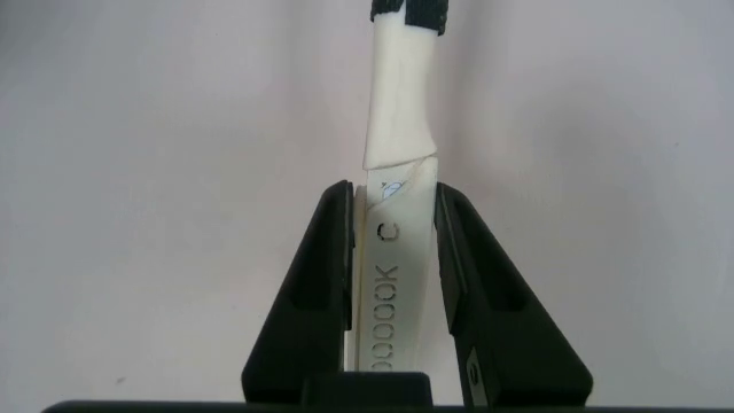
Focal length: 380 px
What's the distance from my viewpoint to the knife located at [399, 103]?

4.3in

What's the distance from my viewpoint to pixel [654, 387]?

8.2in

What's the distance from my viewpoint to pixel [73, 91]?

8.7in

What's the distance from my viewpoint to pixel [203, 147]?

8.5in

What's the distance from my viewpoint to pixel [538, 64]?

8.5in

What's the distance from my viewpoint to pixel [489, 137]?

8.4in

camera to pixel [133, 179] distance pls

8.5in

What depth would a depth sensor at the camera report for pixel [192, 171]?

8.5in

